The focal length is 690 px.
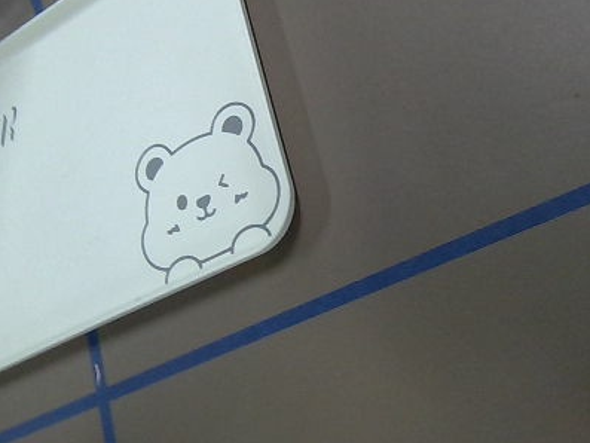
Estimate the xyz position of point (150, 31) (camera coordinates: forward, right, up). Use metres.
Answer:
(0.523, -0.107, 0.142)

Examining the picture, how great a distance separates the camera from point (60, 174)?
0.547m

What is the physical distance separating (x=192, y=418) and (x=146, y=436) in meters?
0.040

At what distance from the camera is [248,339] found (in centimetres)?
43.1

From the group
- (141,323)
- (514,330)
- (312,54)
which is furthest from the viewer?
(141,323)

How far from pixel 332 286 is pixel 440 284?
0.222ft

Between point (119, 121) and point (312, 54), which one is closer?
point (312, 54)

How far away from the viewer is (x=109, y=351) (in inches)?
19.33

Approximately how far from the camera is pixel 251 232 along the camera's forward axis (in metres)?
0.440

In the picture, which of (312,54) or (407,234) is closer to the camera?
(407,234)

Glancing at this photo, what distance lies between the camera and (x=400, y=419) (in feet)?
1.215

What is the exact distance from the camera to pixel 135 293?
48.2 centimetres

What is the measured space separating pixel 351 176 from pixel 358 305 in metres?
0.078

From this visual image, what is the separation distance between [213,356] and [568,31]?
0.938ft

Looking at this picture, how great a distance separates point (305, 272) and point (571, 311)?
15.7 cm

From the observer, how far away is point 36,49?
59.0 cm

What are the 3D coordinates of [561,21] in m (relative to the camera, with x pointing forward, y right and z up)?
(0.358, 0.144, 0.108)

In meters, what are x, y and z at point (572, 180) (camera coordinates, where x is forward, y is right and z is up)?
(0.342, 0.143, 0.021)

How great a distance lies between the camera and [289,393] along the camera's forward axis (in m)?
0.410

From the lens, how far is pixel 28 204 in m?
0.561

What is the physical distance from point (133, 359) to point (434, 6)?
0.302 meters

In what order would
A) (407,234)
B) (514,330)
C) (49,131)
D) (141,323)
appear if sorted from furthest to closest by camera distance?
(49,131), (141,323), (407,234), (514,330)
